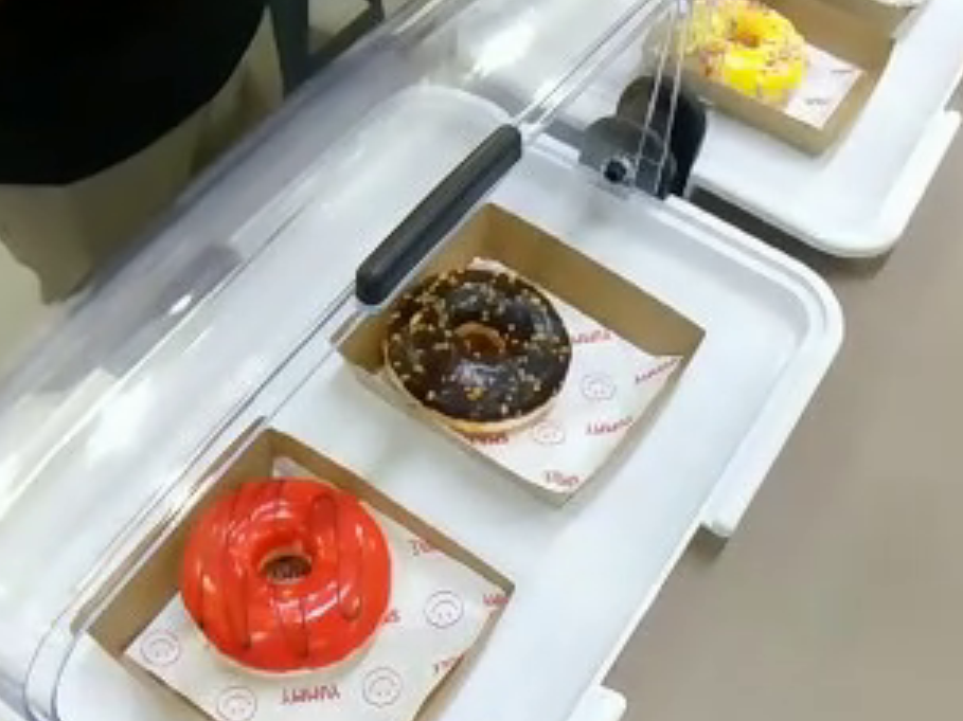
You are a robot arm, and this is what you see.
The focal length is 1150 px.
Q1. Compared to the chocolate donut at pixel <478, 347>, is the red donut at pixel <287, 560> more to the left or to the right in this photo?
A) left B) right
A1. A) left

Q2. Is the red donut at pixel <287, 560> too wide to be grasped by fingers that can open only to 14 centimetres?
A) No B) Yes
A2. A) No

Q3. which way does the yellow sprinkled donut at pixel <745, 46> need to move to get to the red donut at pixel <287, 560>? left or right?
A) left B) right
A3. A) left

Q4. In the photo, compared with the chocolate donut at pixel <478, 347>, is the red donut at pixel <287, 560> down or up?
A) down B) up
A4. A) down

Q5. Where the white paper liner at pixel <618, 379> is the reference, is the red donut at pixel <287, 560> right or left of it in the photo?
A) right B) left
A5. B) left

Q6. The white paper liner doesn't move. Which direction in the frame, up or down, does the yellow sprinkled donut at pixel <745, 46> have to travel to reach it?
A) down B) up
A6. A) down

